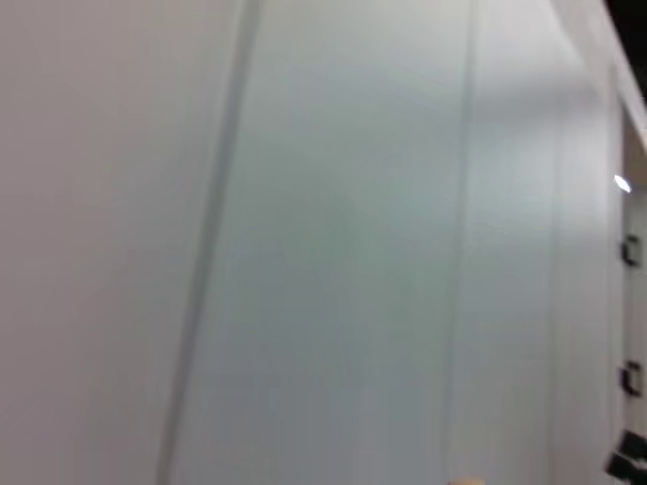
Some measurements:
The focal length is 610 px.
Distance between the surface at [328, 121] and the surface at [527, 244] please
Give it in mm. Approximately 446mm
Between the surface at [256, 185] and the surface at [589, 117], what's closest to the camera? The surface at [256, 185]
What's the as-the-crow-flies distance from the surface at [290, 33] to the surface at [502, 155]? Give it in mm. Approximately 395mm
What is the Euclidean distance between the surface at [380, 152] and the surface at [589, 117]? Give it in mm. Approximately 712mm
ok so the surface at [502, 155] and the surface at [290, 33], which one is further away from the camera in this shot The surface at [502, 155]
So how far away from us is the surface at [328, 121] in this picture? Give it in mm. Approximately 431mm
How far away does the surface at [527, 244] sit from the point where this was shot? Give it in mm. Approximately 784mm
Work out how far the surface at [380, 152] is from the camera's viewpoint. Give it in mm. Approximately 487mm
